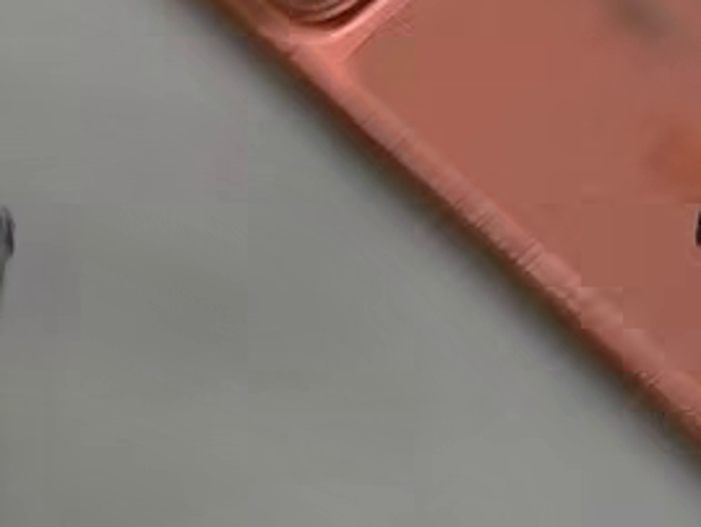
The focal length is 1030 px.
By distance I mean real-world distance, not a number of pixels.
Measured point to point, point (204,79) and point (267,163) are 0.017 meters apart.
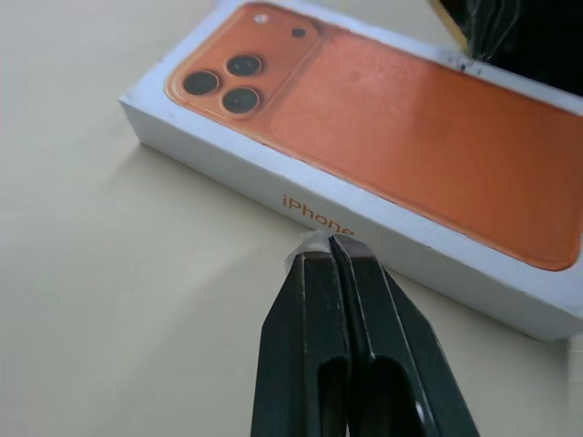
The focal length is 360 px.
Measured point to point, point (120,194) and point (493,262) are 0.129 meters apart.
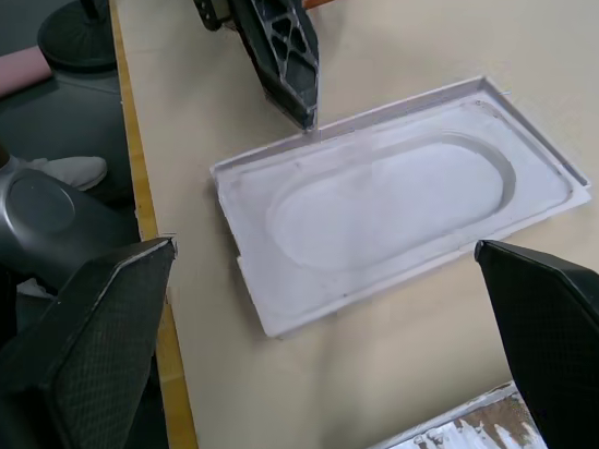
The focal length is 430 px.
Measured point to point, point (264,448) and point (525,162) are 0.199 meters apart.
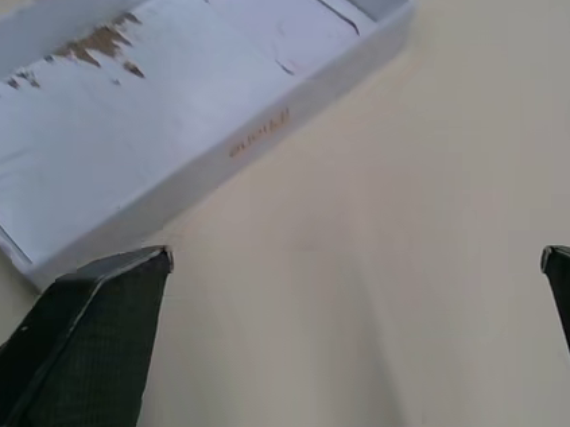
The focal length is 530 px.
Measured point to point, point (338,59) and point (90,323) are 0.165 meters apart.
